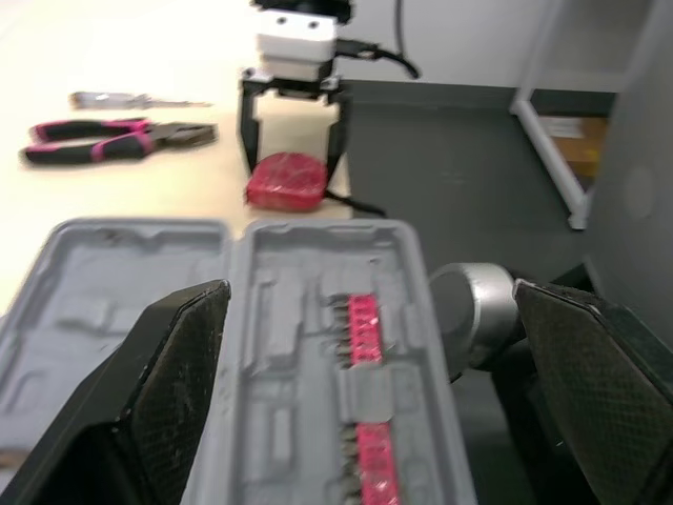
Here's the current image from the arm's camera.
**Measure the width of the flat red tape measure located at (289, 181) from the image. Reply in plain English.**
The flat red tape measure located at (289, 181) has a width of 6.0cm.

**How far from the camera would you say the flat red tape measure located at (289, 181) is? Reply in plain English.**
The camera sees the flat red tape measure located at (289, 181) at a depth of 31.9cm.

